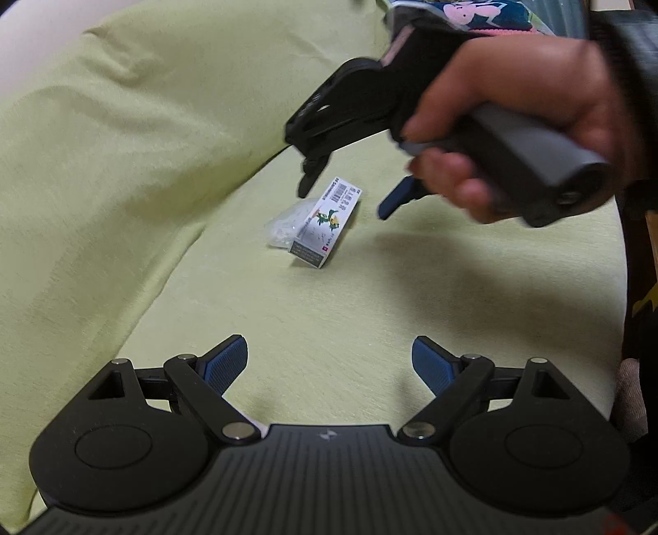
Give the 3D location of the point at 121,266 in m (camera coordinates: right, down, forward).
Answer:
(-0.304, -0.002, 0.372)

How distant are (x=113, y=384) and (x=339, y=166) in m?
0.452

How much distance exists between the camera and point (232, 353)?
127 mm

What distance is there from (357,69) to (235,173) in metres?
0.449

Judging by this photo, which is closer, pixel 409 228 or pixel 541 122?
pixel 541 122

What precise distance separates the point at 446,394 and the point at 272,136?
625 mm

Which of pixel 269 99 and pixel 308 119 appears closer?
pixel 308 119

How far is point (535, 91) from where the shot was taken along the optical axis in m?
0.093

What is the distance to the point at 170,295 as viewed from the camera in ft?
1.316

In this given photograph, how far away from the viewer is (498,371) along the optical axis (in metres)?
0.092

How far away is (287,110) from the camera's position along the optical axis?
1.963ft

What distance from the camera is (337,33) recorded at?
658 millimetres

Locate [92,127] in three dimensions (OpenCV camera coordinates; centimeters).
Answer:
(-36.2, -21.4, 32.5)

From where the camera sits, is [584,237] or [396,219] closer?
[584,237]

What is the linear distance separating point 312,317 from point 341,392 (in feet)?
0.267

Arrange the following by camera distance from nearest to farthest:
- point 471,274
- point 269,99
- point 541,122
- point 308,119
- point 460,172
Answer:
point 541,122 → point 460,172 → point 308,119 → point 471,274 → point 269,99

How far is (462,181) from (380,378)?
14.2cm

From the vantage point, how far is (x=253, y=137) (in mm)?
562

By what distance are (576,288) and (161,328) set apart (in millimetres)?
458

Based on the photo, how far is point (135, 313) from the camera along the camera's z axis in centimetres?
38.8

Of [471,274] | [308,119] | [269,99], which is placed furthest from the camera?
[269,99]

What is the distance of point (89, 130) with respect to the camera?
1.057ft

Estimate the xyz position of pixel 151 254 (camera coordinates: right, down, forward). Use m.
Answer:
(-0.278, -0.021, 0.422)
